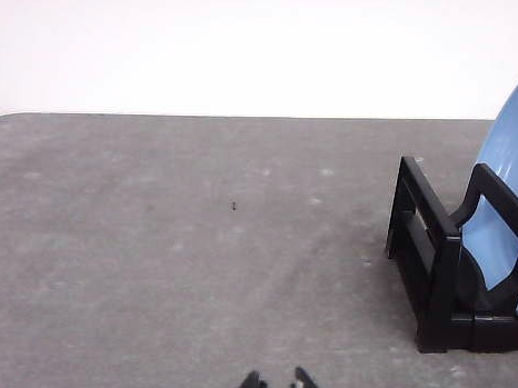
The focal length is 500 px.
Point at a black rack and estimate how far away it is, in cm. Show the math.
Location: (459, 315)
Endpoints: (502, 350), (503, 182)
Apparent size = √((503 − 502)² + (350 − 182)²) = 168 px
Actual size ≈ 10.6 cm
Distance from the camera = focal length × actual size ÷ apparent size = 500 × 10.6 ÷ 168 = 31.5 cm
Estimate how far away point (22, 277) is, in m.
0.368
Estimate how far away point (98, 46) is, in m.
0.669
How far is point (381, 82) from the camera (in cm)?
69.1
